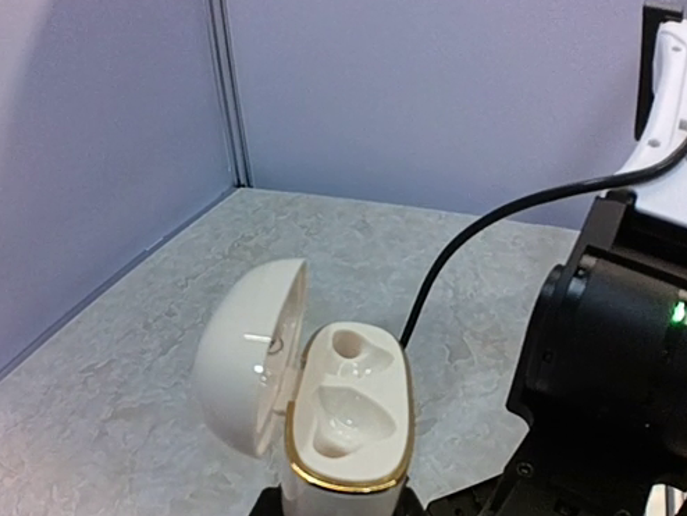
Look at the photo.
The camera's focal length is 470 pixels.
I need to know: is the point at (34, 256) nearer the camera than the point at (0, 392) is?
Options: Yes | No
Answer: No
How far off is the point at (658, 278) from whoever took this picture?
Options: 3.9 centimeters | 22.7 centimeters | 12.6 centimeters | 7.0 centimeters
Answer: 12.6 centimeters
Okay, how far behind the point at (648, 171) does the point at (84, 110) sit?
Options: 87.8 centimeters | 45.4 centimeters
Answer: 45.4 centimeters
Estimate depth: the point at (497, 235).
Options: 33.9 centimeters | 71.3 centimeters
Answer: 71.3 centimeters
